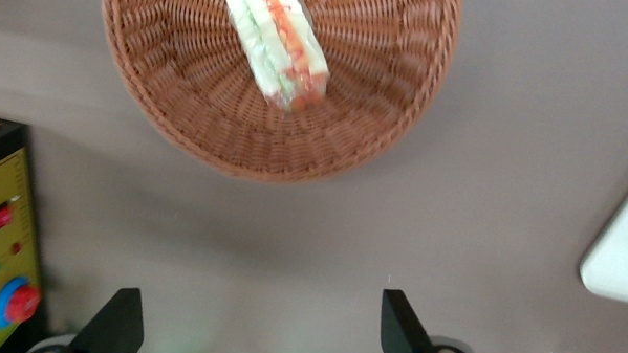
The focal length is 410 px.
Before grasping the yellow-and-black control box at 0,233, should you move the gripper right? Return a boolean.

False

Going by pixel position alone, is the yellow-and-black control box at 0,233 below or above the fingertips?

Above

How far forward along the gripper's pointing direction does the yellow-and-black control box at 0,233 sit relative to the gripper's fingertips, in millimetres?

263

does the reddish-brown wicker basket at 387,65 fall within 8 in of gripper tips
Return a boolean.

False

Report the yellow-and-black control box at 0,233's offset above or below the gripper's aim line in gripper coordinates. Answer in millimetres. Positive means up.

-65

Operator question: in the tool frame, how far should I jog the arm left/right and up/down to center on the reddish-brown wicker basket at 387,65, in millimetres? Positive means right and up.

(101, 108)

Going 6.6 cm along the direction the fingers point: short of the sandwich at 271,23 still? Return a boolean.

True

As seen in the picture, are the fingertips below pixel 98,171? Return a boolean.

True

